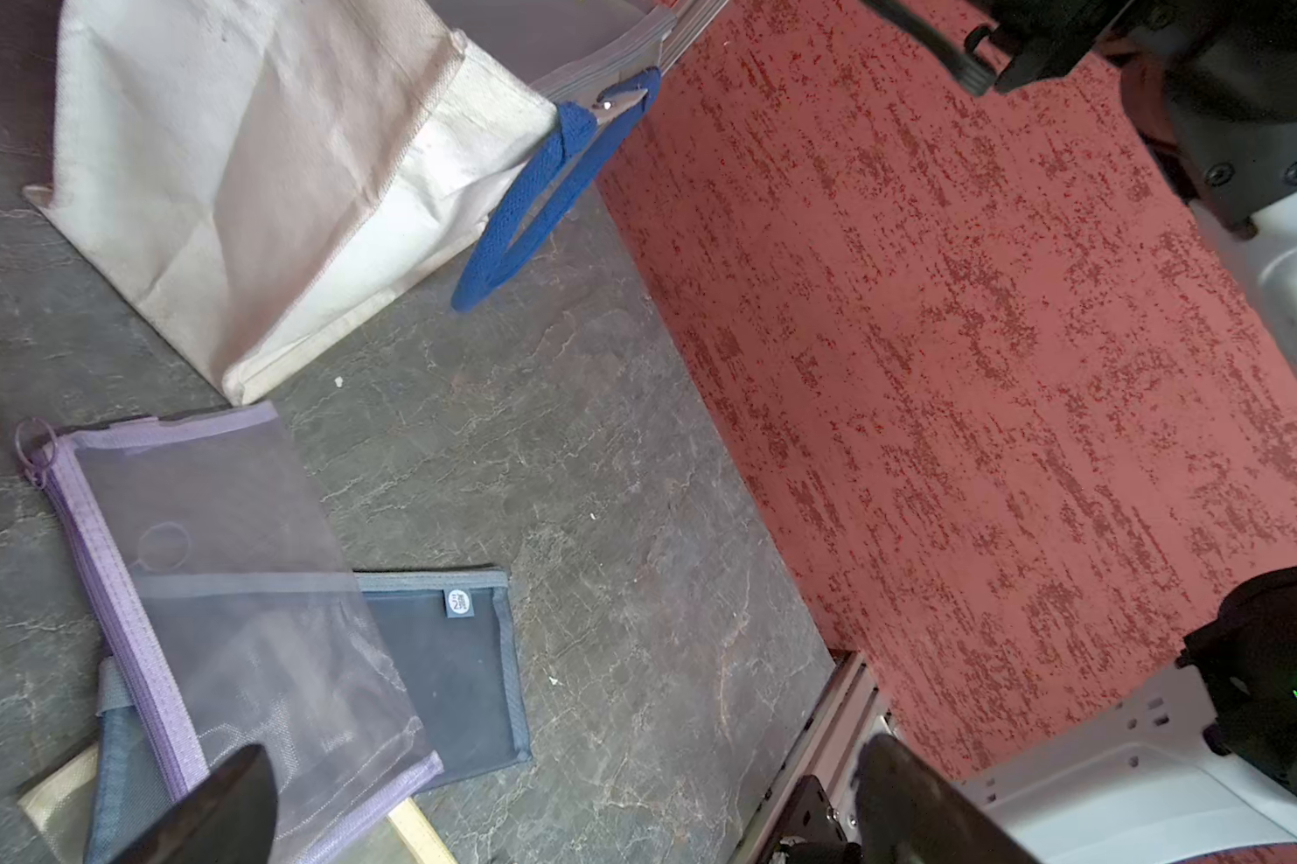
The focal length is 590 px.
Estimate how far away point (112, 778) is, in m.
0.24
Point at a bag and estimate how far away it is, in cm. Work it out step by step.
Location: (239, 630)
Opposite edges: (141, 420), (338, 851)
Span in pixels = √((338 - 141)² + (851 - 420)²) = 474 px
True span ≈ 22.6 cm
Distance from the camera = focal length × true span / span in pixels = 590 × 22.6 / 474 = 28.1 cm
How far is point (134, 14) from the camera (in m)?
0.24
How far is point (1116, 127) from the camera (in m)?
0.51
